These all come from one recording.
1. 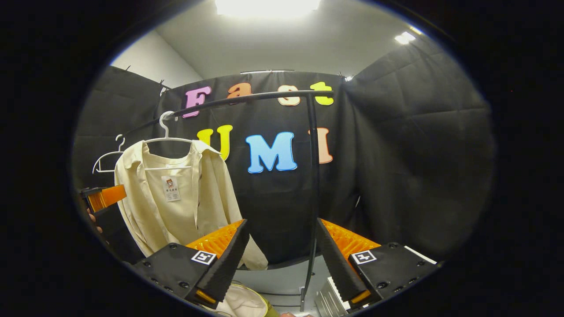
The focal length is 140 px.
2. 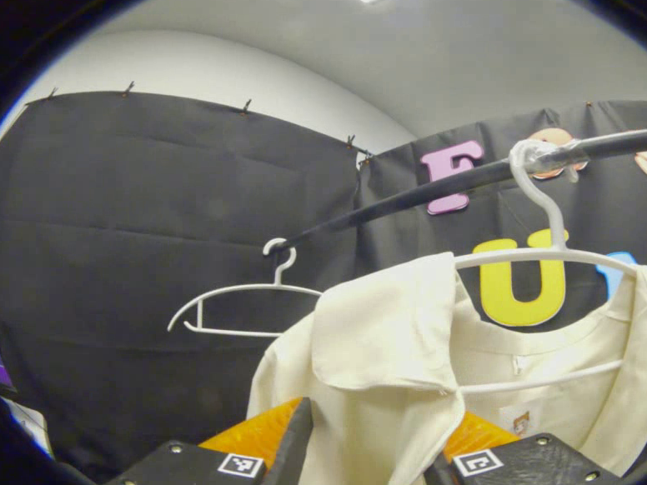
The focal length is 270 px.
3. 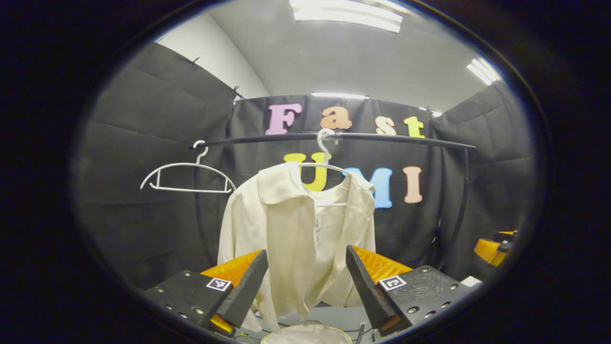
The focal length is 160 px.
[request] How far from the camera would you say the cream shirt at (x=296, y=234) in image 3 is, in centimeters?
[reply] 28.9
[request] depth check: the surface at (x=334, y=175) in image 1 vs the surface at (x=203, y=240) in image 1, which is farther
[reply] surface at (x=334, y=175) in image 1
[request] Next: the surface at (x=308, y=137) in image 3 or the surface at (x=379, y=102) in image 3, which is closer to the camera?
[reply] surface at (x=308, y=137) in image 3
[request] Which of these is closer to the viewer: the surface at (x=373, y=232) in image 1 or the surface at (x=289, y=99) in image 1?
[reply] surface at (x=373, y=232) in image 1
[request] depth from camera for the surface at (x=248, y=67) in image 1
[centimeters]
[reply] 203.5
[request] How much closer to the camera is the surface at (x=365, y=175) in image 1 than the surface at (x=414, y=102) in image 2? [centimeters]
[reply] 134.1
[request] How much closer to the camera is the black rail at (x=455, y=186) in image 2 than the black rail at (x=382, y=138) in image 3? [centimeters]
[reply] 13.3
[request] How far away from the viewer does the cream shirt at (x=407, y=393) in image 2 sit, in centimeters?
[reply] 9.8
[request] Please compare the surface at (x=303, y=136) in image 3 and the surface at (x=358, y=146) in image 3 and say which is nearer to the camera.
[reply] surface at (x=303, y=136) in image 3
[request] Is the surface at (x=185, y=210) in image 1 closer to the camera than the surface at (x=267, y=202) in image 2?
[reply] Yes.
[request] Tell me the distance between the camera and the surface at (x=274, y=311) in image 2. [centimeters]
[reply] 95.7
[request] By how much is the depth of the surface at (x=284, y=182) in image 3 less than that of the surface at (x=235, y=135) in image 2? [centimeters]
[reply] 79.6
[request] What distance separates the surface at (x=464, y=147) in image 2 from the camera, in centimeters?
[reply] 92.5
